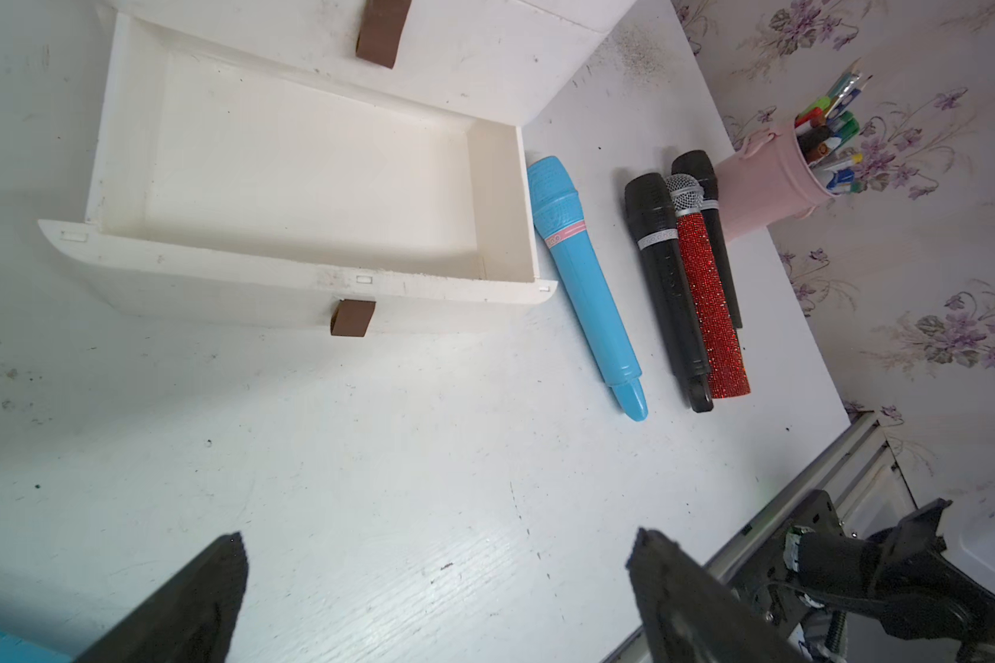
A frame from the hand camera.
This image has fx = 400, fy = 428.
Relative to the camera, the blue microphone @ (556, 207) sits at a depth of 13.5 inches.
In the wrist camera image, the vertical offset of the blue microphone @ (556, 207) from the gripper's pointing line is 0.8 inches up.
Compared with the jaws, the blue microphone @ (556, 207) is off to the right.
